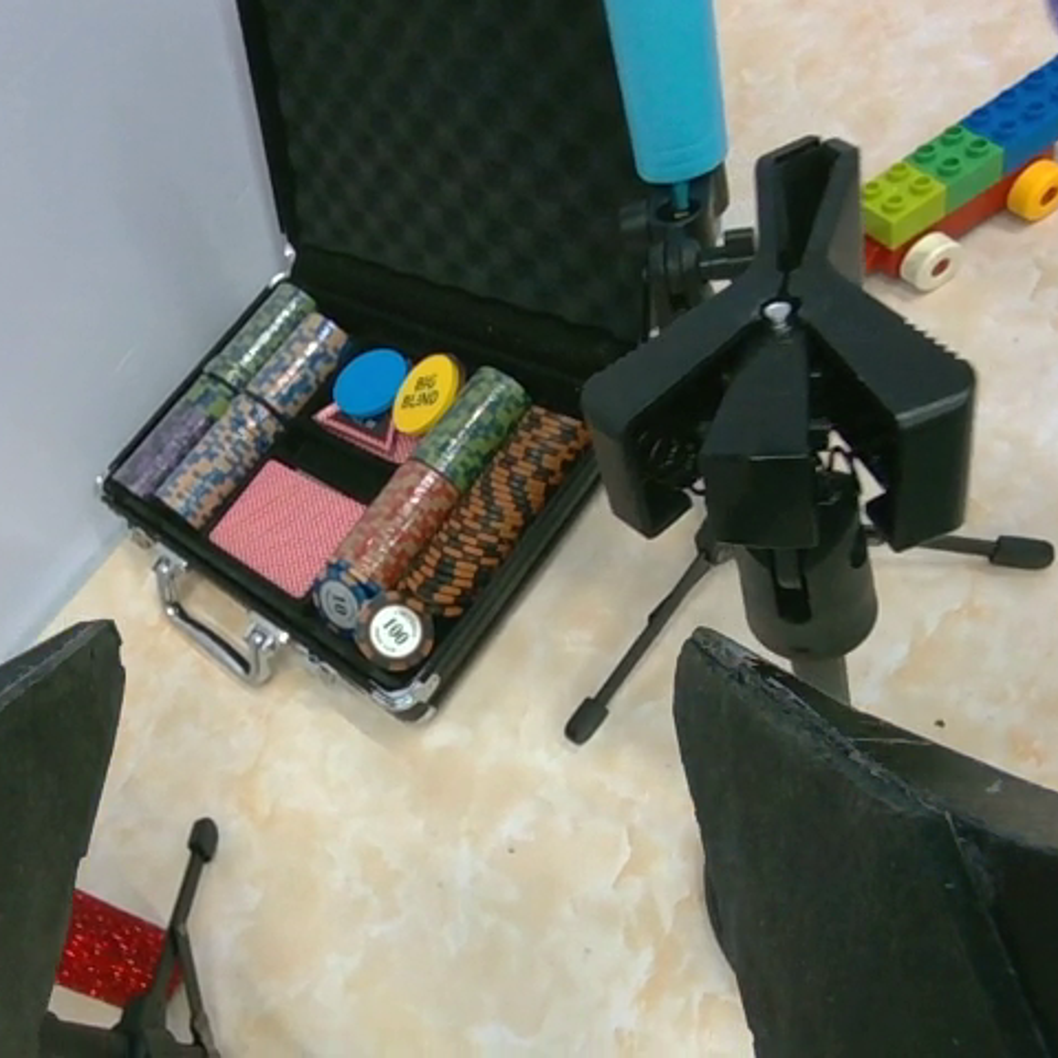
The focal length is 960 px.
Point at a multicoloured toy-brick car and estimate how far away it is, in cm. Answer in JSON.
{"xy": [986, 170], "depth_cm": 46.5}
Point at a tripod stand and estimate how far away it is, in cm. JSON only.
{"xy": [783, 362], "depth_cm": 13.5}
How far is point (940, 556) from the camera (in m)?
0.417
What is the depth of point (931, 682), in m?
0.393
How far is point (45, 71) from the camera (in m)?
0.530
